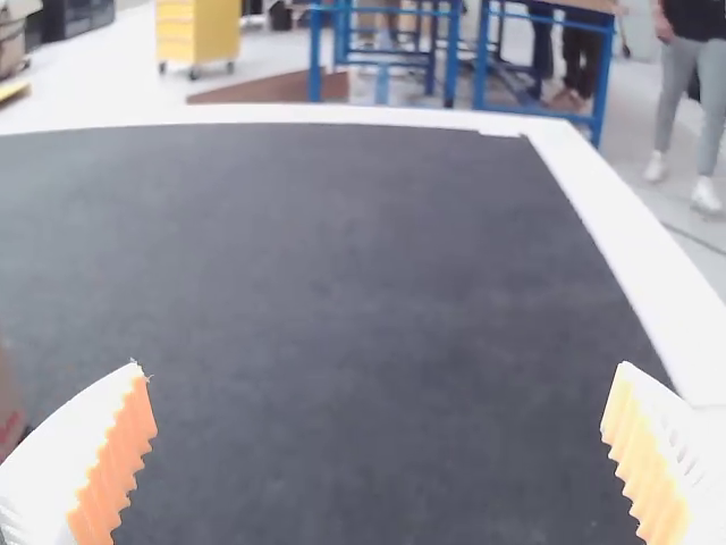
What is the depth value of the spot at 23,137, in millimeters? 937 mm
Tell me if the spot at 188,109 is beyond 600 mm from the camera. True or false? True
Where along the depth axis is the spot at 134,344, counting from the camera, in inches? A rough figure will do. 17 in
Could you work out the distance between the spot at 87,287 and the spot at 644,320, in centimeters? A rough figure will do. 49 cm
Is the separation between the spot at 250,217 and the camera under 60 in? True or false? True
